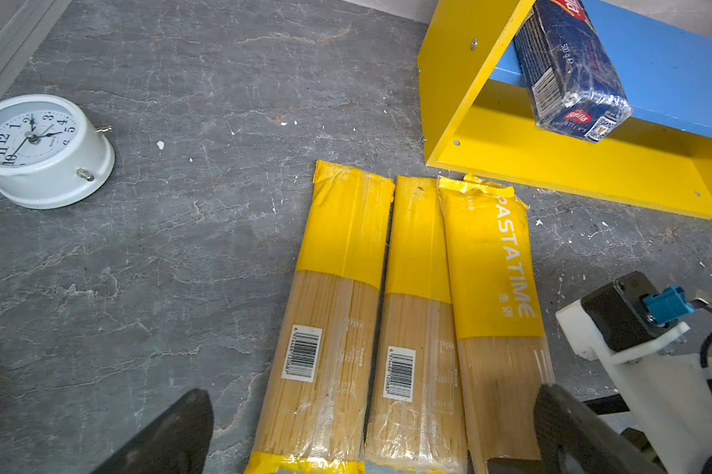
Question: Under 20 cm from my fingertips to the white alarm clock?
Answer: No.

